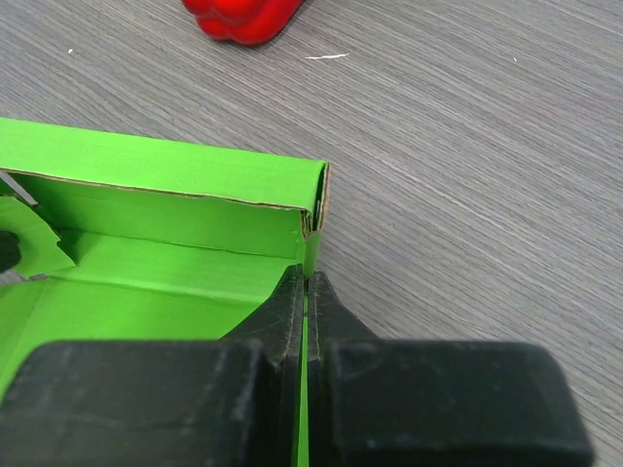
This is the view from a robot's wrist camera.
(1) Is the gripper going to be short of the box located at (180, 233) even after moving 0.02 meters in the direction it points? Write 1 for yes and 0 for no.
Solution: 1
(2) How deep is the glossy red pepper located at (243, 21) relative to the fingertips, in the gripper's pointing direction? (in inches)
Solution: 5 inches.
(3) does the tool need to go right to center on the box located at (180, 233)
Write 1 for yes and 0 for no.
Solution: 0
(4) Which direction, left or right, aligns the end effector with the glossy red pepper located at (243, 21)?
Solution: Left.
